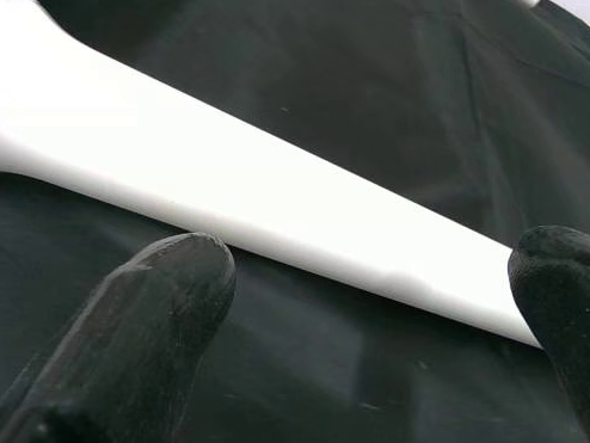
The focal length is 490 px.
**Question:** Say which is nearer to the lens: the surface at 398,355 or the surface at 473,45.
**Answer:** The surface at 398,355.

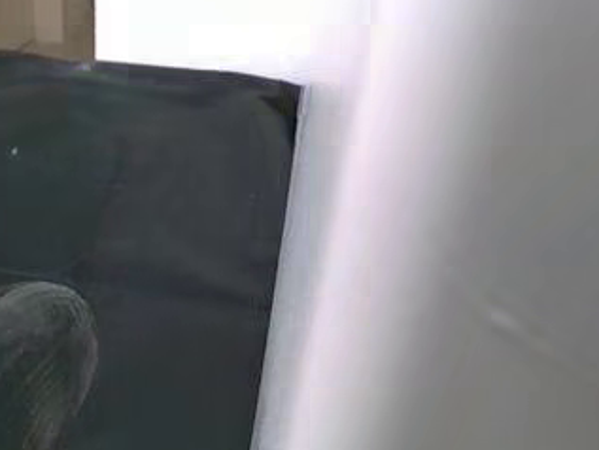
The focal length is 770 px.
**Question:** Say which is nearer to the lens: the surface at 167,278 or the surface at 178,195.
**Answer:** The surface at 167,278.

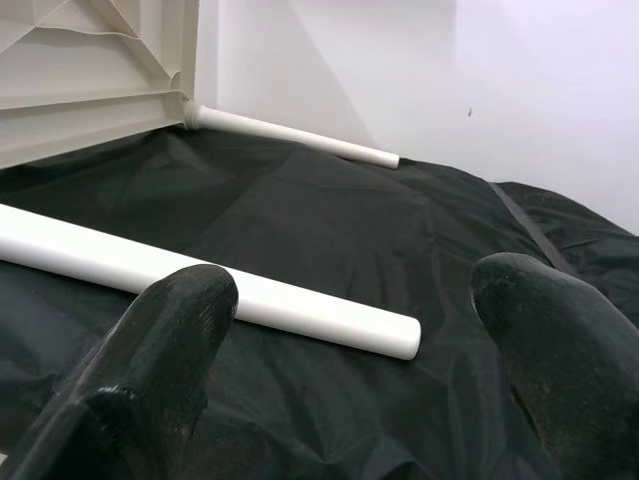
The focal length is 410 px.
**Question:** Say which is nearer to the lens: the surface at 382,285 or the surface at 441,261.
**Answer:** The surface at 382,285.

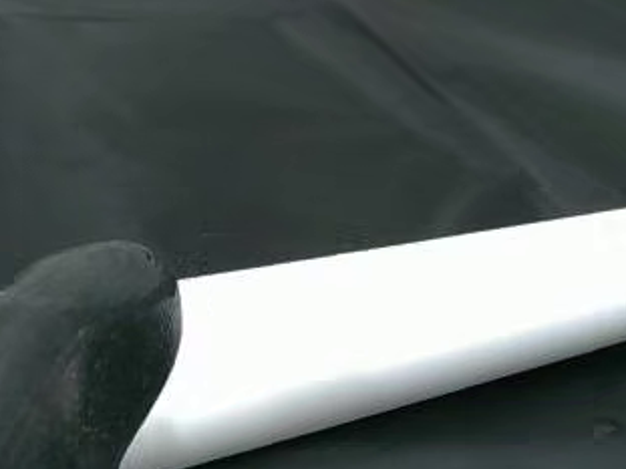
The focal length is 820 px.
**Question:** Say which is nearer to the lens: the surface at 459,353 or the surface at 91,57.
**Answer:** The surface at 459,353.

